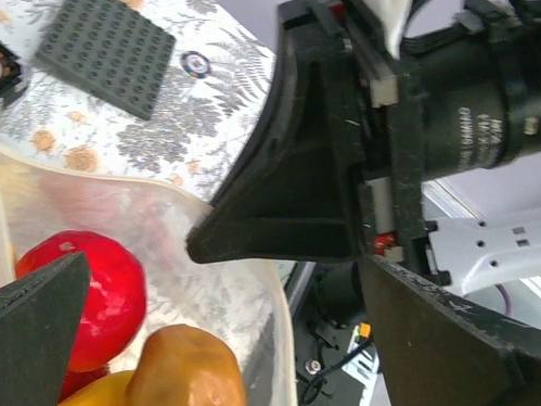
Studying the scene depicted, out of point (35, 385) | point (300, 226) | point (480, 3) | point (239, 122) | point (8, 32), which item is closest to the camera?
point (35, 385)

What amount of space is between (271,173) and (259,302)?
31.6 cm

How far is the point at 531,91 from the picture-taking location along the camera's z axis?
0.166 meters

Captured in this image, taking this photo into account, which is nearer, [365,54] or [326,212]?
[365,54]

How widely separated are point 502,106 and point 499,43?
0.021 metres

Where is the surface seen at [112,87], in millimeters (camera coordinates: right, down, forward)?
(-164, -119, 468)

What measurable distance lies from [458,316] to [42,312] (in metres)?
0.094

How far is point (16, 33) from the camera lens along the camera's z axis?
0.449m

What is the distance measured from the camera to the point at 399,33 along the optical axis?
0.486 ft

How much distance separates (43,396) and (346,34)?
136 mm

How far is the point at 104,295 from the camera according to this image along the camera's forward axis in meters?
0.227

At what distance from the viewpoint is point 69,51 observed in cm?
44.8

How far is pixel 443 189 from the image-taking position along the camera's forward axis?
29.12 inches

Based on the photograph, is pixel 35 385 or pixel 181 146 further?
pixel 181 146

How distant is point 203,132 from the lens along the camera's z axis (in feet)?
1.737

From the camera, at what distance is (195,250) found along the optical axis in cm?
21.7

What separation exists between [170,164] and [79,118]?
0.102 metres

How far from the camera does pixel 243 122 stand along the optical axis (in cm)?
57.1

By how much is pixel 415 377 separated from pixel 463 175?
68.3cm

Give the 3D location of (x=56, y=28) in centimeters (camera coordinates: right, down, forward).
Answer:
(-21.3, -17.3, 44.6)

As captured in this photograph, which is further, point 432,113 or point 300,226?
point 300,226

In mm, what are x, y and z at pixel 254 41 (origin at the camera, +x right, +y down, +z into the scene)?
(-24, -223, 647)

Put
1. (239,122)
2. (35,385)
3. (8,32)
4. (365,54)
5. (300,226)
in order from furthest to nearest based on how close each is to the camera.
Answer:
(239,122), (8,32), (300,226), (365,54), (35,385)
